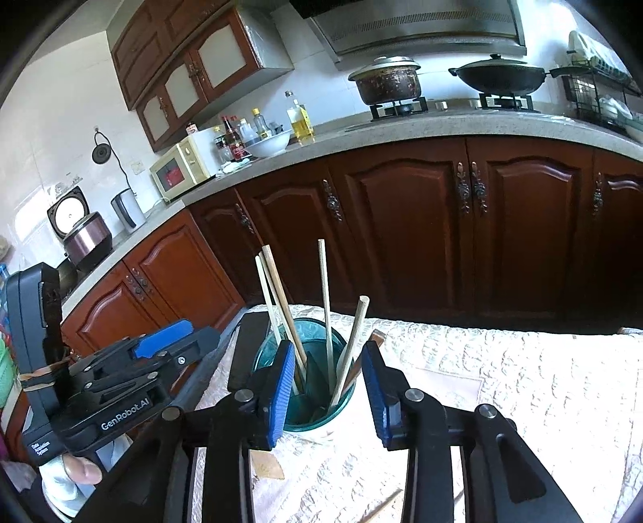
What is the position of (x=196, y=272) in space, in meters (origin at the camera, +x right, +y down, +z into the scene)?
(-0.647, -0.066, 1.138)

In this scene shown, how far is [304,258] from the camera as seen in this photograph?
3.215 feet

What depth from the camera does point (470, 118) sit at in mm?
402

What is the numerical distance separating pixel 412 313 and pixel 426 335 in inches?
26.17

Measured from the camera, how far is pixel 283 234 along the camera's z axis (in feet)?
3.07

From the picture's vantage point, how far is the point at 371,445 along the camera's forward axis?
0.27m

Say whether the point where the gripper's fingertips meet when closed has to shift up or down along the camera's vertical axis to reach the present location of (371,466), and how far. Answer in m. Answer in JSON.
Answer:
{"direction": "down", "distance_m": 0.184}

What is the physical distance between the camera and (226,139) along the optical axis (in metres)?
1.02

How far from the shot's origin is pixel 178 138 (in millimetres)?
1237

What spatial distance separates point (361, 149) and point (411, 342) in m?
0.53

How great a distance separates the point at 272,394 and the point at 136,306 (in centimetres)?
111.9

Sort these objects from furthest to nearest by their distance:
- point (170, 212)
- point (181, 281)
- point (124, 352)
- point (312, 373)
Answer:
point (181, 281) > point (170, 212) > point (312, 373) > point (124, 352)

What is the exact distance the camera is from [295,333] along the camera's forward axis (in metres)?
0.28

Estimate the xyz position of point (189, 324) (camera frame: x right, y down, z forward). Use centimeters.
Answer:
(-12.1, 3.5, 19.7)

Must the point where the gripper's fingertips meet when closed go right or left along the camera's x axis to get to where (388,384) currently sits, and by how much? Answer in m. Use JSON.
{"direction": "right", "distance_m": 0.025}

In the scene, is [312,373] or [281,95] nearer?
[312,373]

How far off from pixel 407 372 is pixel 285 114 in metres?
1.16

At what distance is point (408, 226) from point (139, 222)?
124.6 centimetres

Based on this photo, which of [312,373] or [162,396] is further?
[312,373]

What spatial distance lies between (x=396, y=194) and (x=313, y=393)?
0.58 metres

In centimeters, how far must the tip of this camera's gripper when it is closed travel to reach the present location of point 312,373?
17.6

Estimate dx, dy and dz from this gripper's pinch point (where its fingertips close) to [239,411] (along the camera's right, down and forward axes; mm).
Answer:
(-31, 7, -54)

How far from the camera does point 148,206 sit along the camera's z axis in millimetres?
1288

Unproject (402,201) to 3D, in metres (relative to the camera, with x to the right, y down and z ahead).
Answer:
(0.223, -0.242, 0.655)

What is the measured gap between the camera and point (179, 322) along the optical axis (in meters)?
0.19

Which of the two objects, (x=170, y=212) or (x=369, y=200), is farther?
(x=170, y=212)

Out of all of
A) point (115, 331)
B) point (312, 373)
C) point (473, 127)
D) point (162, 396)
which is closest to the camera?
point (162, 396)
